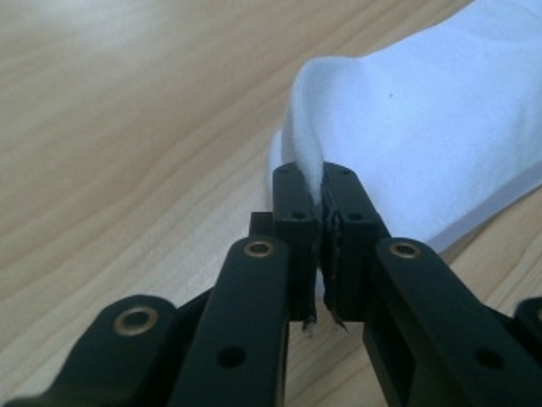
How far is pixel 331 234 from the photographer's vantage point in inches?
3.57

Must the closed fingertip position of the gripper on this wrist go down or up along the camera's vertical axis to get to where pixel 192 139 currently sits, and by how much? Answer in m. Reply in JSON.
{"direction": "up", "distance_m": 0.032}

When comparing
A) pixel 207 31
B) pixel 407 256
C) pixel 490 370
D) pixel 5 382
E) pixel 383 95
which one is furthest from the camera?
pixel 207 31

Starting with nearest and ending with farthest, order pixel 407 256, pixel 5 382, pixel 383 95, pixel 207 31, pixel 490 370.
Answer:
1. pixel 490 370
2. pixel 407 256
3. pixel 5 382
4. pixel 383 95
5. pixel 207 31

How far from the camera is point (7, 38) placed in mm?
203

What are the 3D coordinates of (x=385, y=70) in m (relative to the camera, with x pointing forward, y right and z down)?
(0.170, 0.054, -0.063)

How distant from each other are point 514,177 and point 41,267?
199 millimetres

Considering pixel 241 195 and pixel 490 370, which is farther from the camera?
pixel 241 195

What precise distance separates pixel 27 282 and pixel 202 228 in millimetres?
72

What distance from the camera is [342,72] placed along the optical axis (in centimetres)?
16.3

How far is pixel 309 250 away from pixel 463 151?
96 mm

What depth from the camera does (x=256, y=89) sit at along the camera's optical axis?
0.609ft

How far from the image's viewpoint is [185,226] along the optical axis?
15.8cm

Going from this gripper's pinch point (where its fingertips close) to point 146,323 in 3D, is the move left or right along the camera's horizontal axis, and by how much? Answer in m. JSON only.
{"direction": "left", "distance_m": 0.035}

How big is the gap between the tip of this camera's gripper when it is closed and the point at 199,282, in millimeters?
64

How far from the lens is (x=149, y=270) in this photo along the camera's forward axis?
0.494ft

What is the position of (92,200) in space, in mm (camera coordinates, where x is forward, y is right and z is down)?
(163, -78, -1)

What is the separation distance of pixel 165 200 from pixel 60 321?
61 millimetres

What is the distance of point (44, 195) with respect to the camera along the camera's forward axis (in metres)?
0.165

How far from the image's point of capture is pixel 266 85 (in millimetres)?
186

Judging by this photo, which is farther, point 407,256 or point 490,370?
point 407,256

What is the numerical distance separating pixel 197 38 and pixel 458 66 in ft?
0.438

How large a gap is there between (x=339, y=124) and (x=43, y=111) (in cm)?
14.3

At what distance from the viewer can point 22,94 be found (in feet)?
0.615

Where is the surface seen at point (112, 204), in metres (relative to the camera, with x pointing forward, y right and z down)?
(0.162, -0.069, 0.000)

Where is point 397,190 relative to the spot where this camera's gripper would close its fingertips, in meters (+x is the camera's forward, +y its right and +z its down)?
(0.034, 0.036, -0.007)
